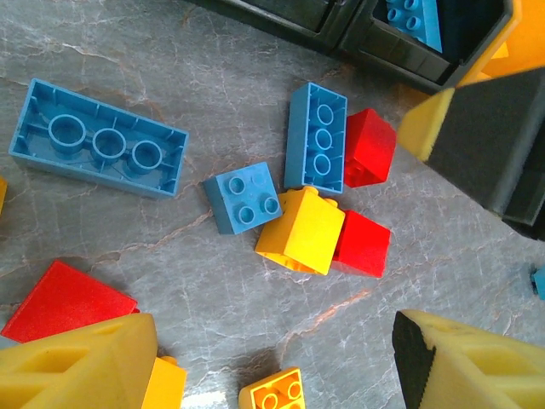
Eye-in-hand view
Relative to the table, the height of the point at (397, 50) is 40 millimetres.
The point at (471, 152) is 102 millimetres above the table.
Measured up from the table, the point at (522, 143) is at 119 millimetres.
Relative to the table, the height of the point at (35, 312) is 15 millimetres.
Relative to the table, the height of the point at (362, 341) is 0 millimetres.
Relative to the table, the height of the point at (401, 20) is 16 millimetres.
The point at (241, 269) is 0 millimetres above the table.
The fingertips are 94 millimetres off the table.
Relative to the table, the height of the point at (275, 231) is 17 millimetres.
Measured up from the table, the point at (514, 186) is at 114 millimetres.
